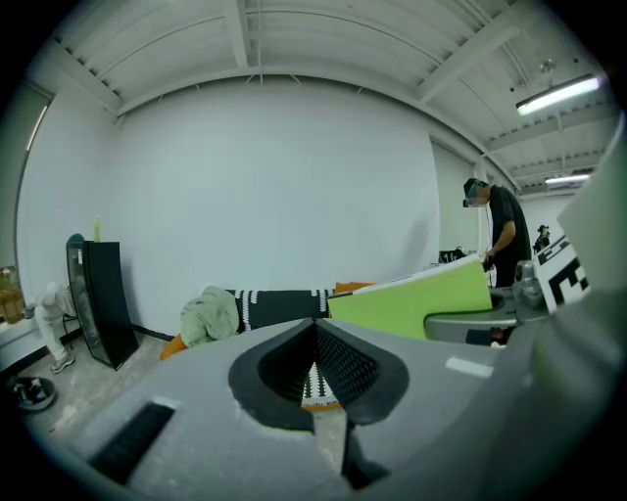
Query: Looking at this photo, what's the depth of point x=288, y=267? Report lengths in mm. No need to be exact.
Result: About 1125 millimetres.
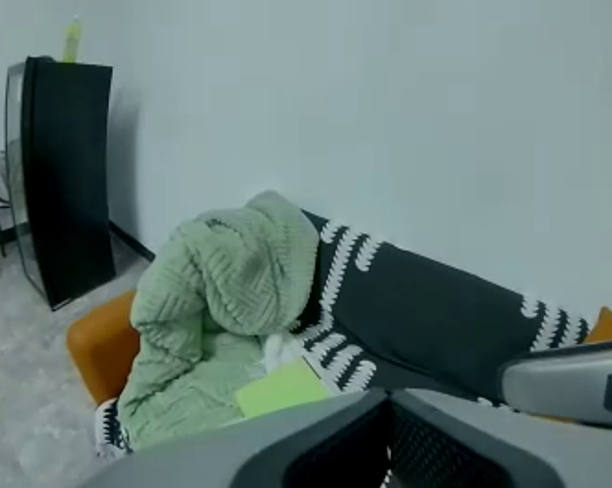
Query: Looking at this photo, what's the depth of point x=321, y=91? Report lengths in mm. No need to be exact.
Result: About 768 millimetres.
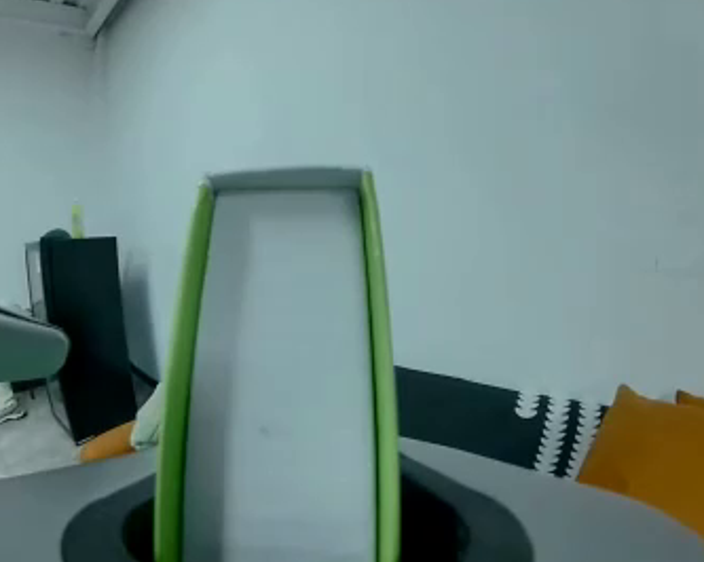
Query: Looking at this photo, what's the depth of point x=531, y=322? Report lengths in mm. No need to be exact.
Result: About 652 millimetres.
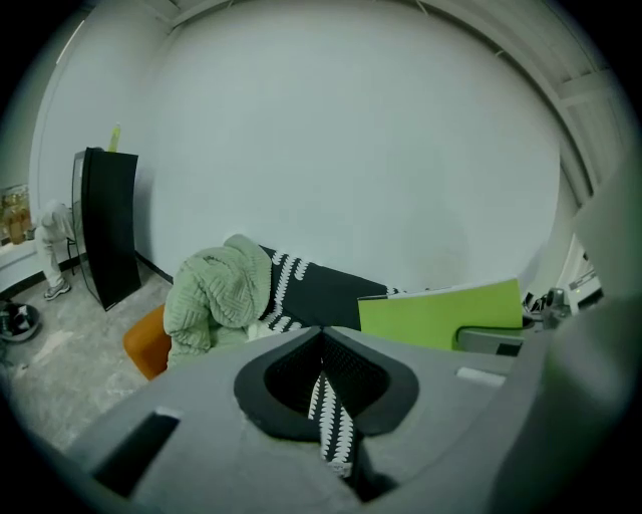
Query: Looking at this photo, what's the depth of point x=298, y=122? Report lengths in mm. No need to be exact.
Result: About 579 millimetres.
